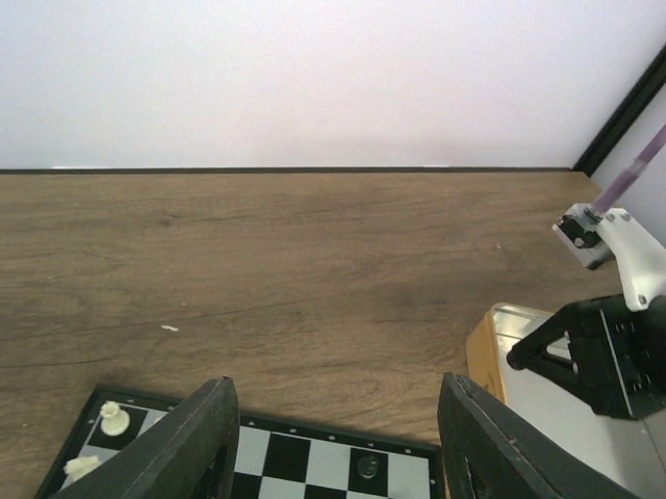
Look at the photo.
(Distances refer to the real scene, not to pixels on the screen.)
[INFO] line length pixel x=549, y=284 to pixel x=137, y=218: 516mm
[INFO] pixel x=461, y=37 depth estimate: 542mm
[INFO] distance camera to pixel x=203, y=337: 381mm
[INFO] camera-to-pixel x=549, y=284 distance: 527mm
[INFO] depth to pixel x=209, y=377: 353mm
